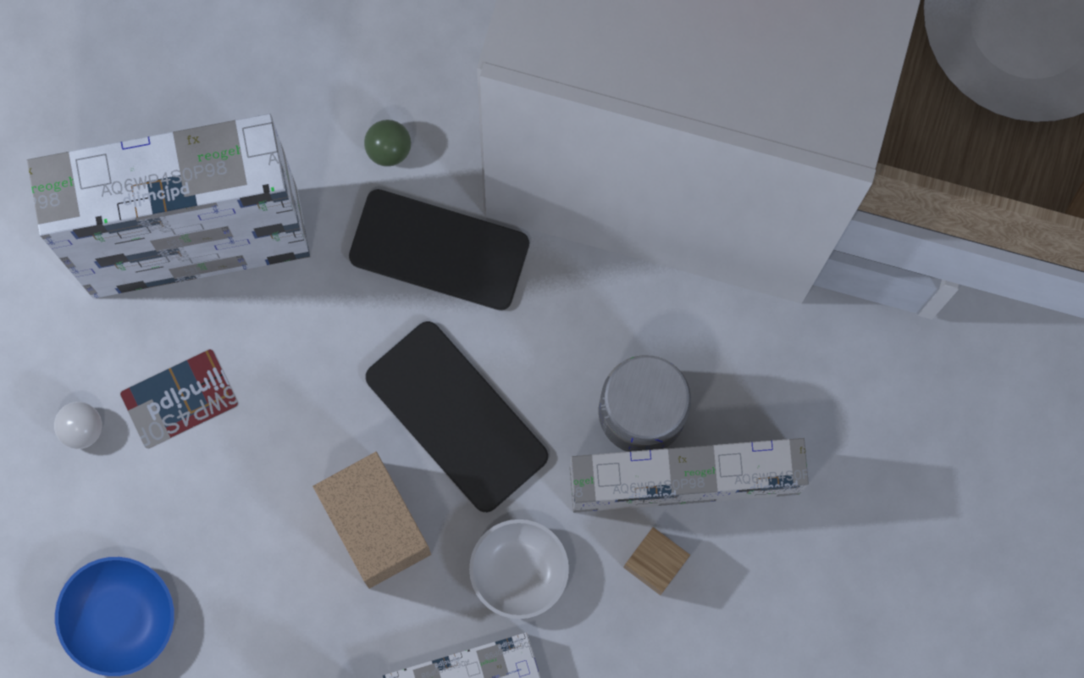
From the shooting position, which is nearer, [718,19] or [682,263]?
[718,19]

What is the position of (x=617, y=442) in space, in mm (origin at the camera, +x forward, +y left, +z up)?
(2478, -63, -86)

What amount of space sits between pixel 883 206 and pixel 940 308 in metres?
0.314

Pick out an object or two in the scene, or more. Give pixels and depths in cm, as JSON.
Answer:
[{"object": "cube", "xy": [656, 561], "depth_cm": 245.7}, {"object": "phone", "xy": [456, 416], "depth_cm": 250.5}]

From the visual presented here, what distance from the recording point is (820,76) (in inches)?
80.42

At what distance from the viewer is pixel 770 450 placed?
2.423 meters

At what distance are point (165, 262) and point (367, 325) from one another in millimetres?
190

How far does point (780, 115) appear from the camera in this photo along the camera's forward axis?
2.038 metres

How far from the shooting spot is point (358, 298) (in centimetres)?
252.7

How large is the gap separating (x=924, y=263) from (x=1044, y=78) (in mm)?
190

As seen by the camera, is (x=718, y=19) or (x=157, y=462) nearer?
(x=718, y=19)

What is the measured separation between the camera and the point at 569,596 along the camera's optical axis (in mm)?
2491

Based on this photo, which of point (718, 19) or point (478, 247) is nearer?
point (718, 19)

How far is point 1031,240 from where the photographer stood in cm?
214.1

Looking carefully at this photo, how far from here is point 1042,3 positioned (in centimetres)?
221.5

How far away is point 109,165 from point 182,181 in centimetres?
5.6

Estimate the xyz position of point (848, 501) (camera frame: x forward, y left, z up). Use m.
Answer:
(2.505, -0.256, -0.136)

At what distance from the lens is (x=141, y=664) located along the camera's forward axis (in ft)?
8.057
